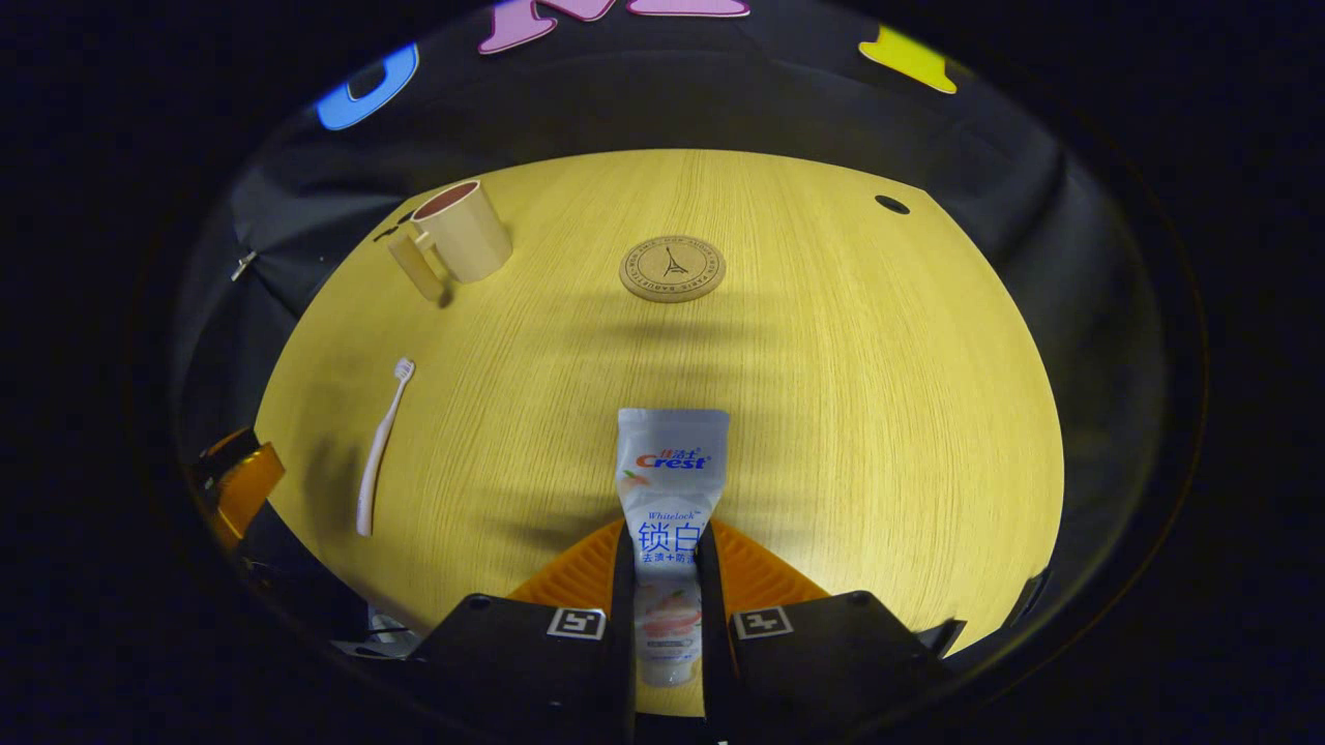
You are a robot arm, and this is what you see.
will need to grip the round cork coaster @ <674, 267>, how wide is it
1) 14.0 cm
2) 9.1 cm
2
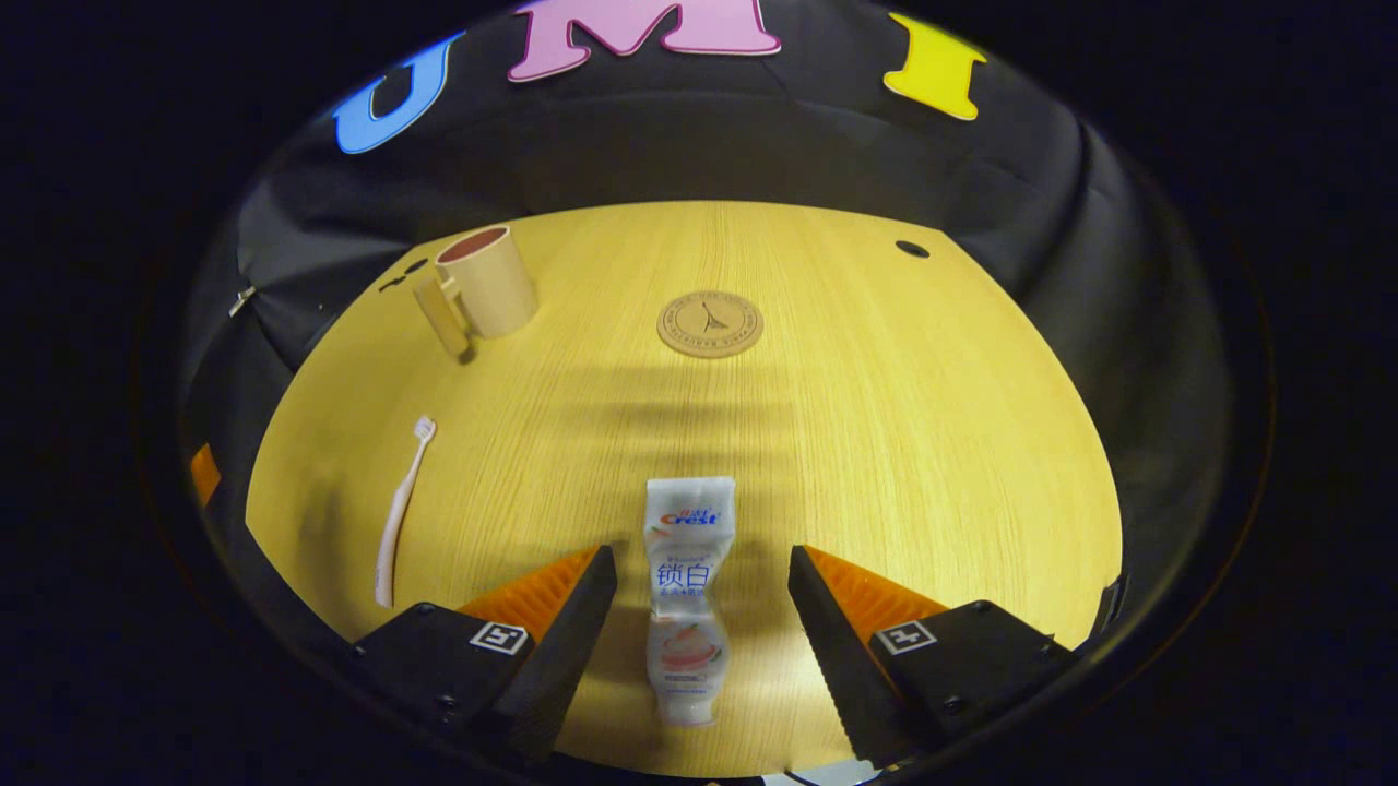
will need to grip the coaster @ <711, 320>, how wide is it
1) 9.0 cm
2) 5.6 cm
1
